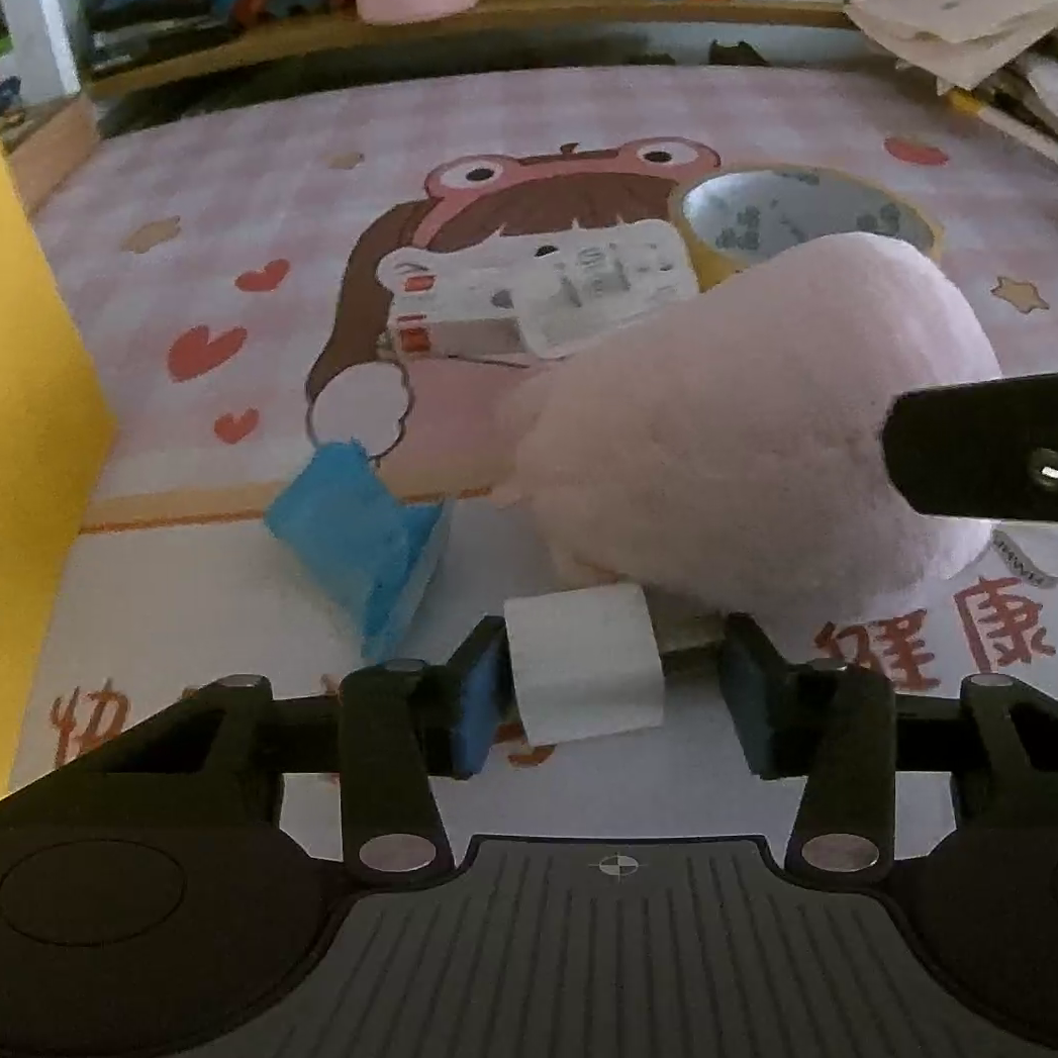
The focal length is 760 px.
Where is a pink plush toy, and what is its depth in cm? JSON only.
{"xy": [761, 420], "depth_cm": 12.5}
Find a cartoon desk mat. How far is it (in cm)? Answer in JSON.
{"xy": [215, 238], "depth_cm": 30.6}
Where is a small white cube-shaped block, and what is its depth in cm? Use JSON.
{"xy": [584, 678], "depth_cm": 12.6}
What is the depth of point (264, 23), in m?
0.468
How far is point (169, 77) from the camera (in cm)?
43.9
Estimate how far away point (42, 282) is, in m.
0.172
